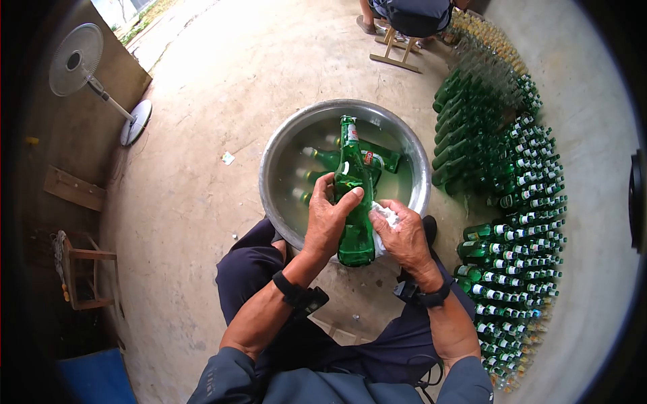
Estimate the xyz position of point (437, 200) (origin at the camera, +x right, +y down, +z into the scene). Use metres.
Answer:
(0.475, -0.010, 0.833)

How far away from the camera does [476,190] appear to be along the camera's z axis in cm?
83.7

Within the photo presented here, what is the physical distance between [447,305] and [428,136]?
84.9 centimetres

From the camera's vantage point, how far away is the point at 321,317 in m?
0.727

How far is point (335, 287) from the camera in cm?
76.0

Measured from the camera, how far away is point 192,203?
0.821 m

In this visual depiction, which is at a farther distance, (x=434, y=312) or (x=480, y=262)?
(x=480, y=262)

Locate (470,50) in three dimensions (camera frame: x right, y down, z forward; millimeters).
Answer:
(858, -933, 778)

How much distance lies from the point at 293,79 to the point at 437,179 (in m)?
0.880

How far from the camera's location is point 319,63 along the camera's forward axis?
98.8 centimetres

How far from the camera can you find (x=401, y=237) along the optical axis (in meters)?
0.291

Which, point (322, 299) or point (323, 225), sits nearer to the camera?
point (323, 225)

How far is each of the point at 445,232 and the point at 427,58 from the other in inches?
45.17

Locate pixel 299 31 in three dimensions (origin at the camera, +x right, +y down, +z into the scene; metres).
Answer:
(-0.216, -1.197, 1.068)

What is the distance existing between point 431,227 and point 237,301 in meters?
0.752

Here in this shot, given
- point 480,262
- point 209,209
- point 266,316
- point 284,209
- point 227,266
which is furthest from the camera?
point 209,209

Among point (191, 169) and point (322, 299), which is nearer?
point (322, 299)

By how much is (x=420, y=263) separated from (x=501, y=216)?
2.999 ft

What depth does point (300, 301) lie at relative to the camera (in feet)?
1.034

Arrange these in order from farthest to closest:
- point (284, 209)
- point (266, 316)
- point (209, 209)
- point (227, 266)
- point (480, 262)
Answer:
point (209, 209) > point (480, 262) > point (284, 209) > point (227, 266) > point (266, 316)

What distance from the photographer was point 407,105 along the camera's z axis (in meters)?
0.926

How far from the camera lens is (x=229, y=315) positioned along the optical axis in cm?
32.2

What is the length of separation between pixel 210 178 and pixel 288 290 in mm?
774
